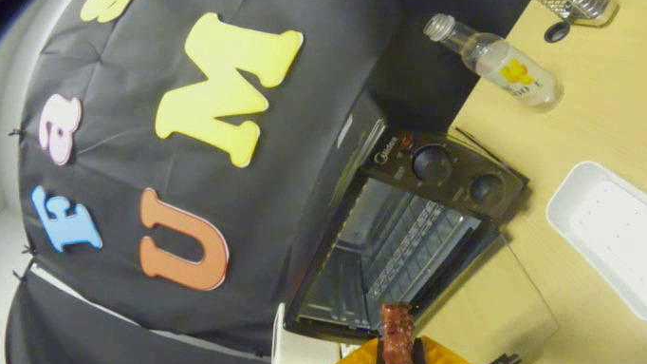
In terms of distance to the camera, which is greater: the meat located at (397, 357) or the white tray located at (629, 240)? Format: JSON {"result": "white tray"}
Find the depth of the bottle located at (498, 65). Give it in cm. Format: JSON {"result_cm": 28.6}
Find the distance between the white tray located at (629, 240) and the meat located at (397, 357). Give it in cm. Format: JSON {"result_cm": 22.5}
